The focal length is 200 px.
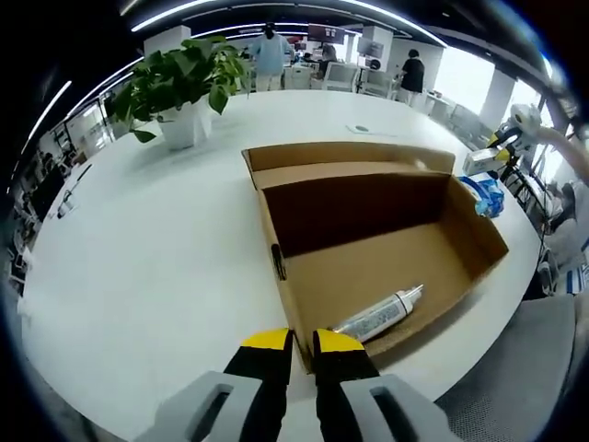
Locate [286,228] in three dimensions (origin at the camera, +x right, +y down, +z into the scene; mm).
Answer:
(-19, -13, 213)

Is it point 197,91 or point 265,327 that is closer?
point 265,327

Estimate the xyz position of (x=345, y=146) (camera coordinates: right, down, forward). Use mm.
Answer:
(77, -172, 322)

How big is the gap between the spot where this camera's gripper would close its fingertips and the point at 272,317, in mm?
79

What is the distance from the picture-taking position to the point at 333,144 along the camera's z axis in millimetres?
314

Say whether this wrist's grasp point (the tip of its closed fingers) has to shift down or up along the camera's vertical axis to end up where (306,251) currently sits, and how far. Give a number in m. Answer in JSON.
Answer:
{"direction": "up", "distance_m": 0.037}

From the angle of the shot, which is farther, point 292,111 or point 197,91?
point 292,111

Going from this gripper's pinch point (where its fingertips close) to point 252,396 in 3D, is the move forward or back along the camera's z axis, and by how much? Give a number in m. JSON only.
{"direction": "back", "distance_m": 0.076}

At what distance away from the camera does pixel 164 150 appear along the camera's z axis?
0.40 m

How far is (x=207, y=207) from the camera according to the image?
0.898 ft

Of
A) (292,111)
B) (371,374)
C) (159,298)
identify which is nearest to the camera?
(371,374)

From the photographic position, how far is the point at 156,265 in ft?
0.69

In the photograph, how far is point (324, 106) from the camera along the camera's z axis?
0.60 metres

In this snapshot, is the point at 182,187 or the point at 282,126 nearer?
the point at 182,187

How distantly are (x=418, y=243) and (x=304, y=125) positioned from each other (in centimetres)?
41.9

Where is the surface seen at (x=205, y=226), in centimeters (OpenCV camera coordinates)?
(-14.1, -2.1, 25.4)

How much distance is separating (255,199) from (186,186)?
15.0cm

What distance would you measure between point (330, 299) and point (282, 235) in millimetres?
89

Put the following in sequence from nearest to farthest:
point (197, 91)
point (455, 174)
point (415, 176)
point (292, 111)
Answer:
1. point (415, 176)
2. point (197, 91)
3. point (455, 174)
4. point (292, 111)

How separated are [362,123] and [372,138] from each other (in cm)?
11.4

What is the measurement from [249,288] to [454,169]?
0.62m

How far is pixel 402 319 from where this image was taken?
0.19 metres

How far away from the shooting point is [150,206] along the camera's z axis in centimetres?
27.3

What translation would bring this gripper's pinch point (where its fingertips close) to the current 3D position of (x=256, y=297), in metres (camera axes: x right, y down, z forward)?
(-0.049, 0.012, 0.077)

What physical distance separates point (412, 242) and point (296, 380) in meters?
0.24

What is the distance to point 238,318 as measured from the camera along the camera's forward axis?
18.7cm

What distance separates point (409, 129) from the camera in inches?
22.10
